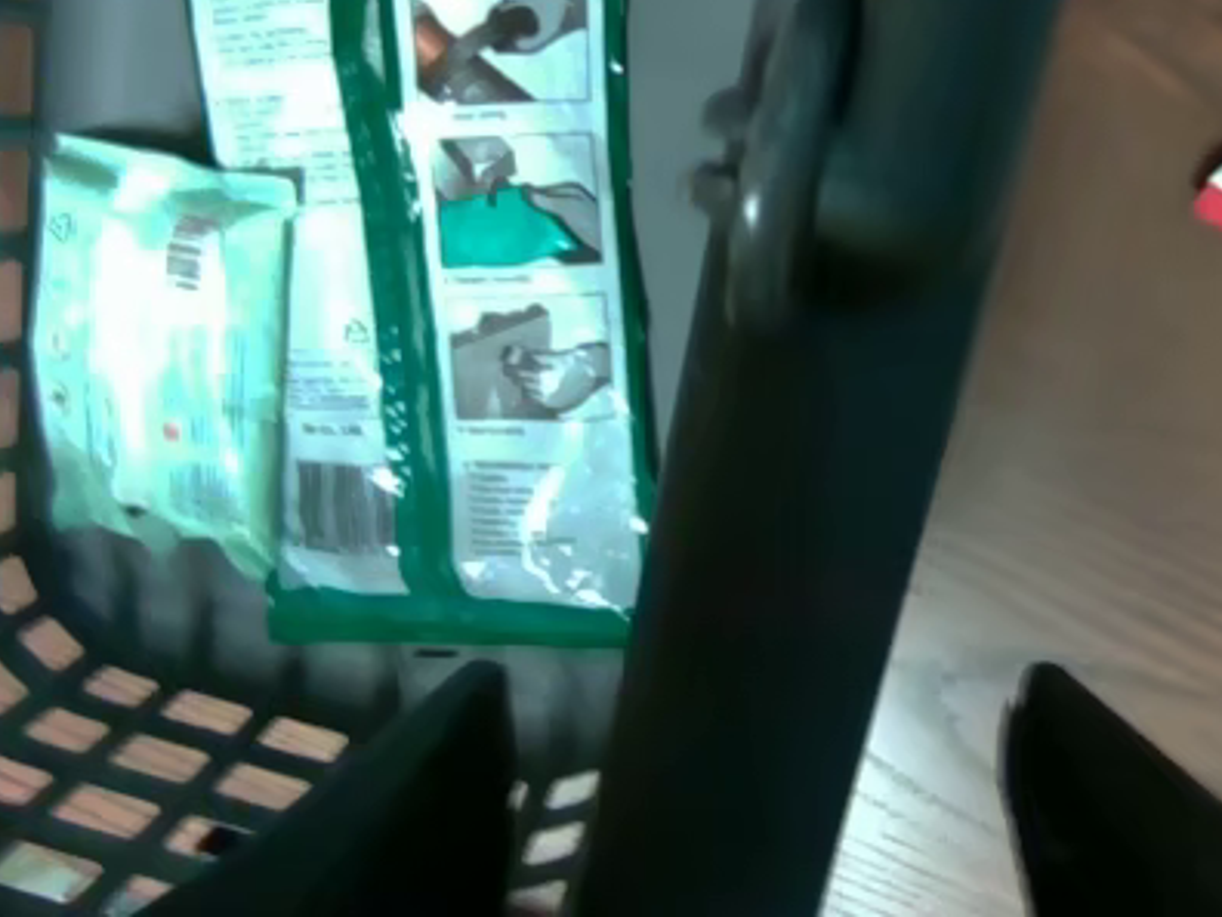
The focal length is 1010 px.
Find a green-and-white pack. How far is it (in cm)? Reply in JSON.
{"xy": [158, 334], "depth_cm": 31.5}
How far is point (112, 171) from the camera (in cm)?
31.4
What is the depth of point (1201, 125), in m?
0.307
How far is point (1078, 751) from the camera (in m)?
0.076
